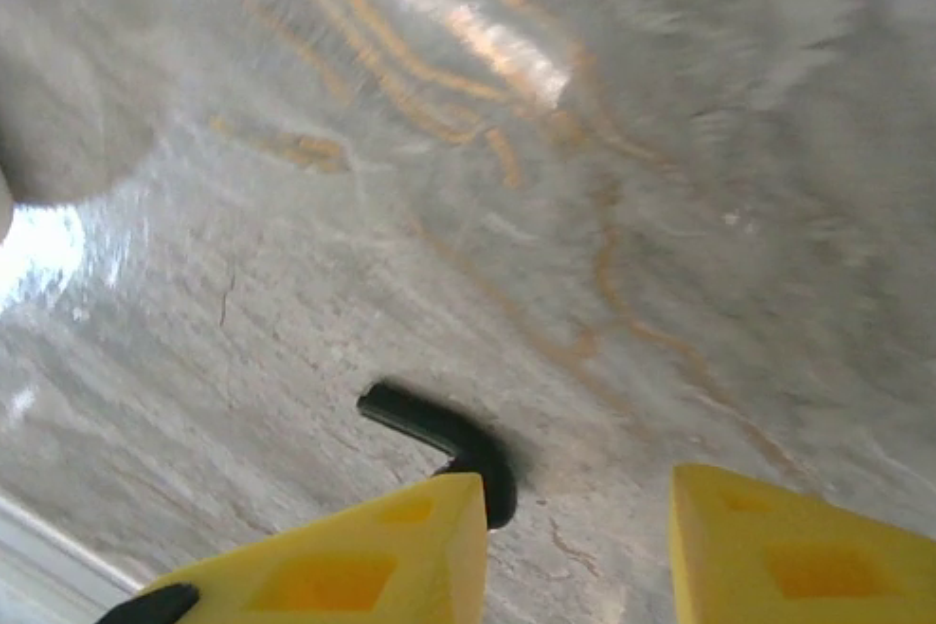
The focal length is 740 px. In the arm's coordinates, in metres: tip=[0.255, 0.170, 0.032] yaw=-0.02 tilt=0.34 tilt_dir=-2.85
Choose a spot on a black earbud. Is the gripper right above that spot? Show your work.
Black earbud: pixel (425, 423)
Spot straight below the gripper: (622, 391)
Gap right in the picture ≈ -0.035 m
Gap up in the picture ≈ -0.017 m
Picture right, in the arm's axes = (cos(yaw), sin(yaw)) = (cos(-0.02), sin(-0.02)) = (1.000, -0.020)
Picture up, in the arm's axes = (-sin(yaw), cos(yaw)) = (0.020, 1.000)
Move = gap right * picture right + gap up * picture up = -0.035 * (1.000, -0.020) + (-0.017) * (0.020, 1.000) = (-0.035, -0.016) m
Goal = tip + move = (0.255, 0.170) + (-0.035, -0.016) = (0.220, 0.154) m
Length of the move = sqrt((-0.035)^2 + (-0.016)^2) = 0.038 m
Lined up (within 0.02 m)? 0.038 >= 0.02, so no
